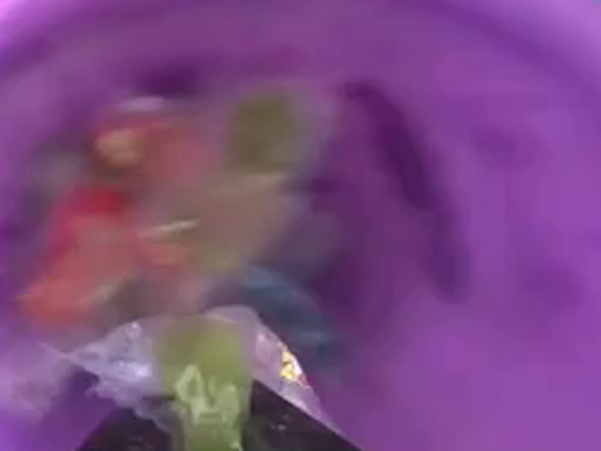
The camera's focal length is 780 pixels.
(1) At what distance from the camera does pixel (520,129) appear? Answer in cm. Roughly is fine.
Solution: Roughly 16 centimetres from the viewpoint.
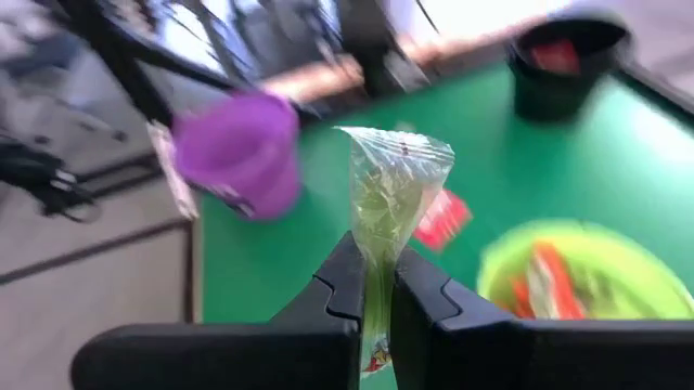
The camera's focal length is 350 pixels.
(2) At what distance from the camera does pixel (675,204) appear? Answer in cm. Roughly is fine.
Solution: Roughly 42 centimetres from the viewpoint.
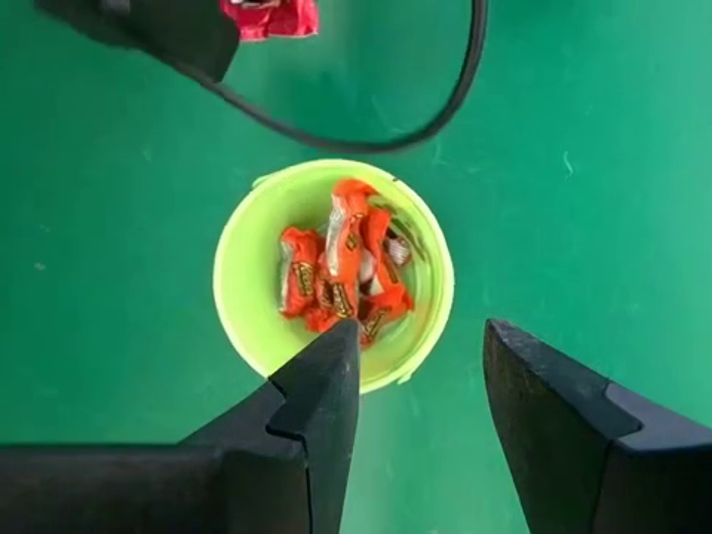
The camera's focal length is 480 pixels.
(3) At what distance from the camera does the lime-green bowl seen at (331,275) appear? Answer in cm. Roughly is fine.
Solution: Roughly 35 centimetres from the viewpoint.
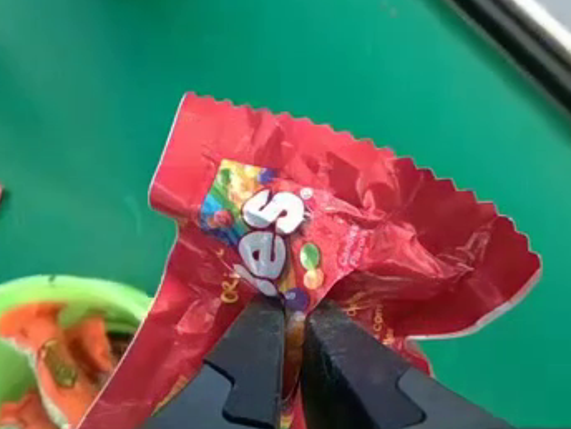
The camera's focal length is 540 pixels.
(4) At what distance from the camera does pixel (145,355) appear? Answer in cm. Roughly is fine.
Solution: Roughly 11 centimetres from the viewpoint.
